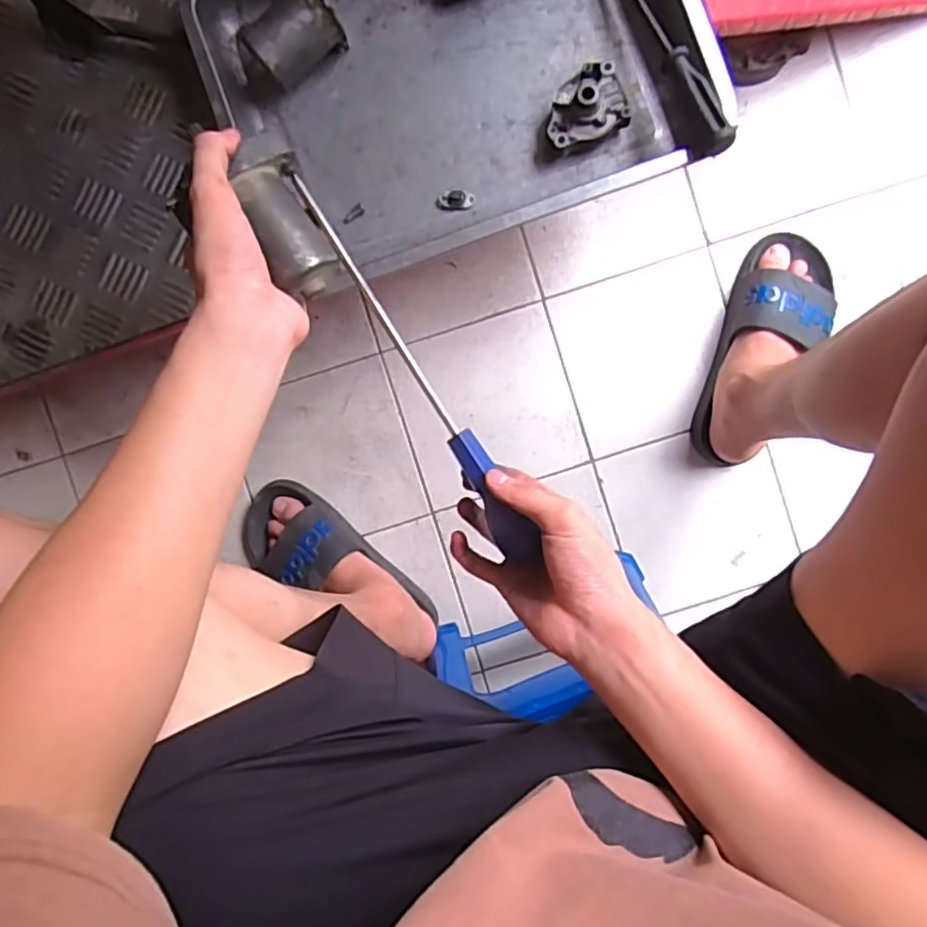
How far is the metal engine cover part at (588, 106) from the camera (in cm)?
52.9
